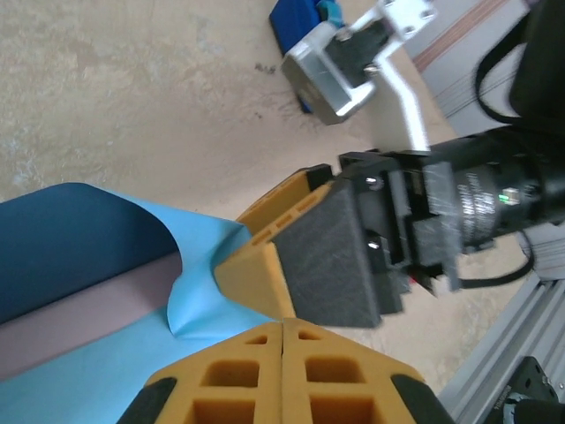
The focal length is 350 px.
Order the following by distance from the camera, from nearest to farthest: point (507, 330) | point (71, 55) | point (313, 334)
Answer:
point (313, 334), point (71, 55), point (507, 330)

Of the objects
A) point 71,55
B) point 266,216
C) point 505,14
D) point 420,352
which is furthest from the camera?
point 505,14

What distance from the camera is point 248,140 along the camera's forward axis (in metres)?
0.376

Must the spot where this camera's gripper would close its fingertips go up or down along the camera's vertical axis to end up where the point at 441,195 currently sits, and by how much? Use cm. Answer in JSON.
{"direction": "up", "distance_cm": 4.0}

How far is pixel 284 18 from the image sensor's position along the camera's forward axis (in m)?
0.432

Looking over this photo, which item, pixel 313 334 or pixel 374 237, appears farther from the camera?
pixel 374 237

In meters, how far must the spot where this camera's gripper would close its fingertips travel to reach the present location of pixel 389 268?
0.062

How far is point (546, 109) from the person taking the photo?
144mm

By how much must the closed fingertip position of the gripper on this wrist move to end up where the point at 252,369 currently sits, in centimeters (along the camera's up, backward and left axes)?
(0.1, 2.2, 0.6)

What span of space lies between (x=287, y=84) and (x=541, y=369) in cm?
52.8

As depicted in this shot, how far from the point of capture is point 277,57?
1.452 feet

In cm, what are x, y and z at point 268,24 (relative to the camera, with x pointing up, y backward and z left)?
(24.8, -45.7, 1.4)

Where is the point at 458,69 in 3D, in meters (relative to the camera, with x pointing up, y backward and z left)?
(0.254, -0.618, -0.326)

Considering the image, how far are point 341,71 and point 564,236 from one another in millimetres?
638

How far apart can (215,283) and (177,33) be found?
0.333 meters

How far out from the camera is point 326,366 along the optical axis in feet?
0.235

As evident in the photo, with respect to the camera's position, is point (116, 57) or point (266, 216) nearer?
point (266, 216)

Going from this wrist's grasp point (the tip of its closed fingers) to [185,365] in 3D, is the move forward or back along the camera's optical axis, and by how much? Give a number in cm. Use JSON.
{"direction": "back", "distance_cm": 2.5}

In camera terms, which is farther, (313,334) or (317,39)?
(317,39)

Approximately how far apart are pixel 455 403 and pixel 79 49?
1.785 feet

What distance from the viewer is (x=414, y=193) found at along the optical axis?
0.136 metres

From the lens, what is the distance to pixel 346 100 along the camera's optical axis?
15.2cm

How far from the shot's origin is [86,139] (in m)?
0.294

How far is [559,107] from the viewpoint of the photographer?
0.457 ft

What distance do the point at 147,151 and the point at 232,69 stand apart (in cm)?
15.3

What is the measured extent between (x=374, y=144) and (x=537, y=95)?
0.070 metres

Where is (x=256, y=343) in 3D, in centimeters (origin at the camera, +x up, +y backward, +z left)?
(-3.1, -8.0, 0.5)
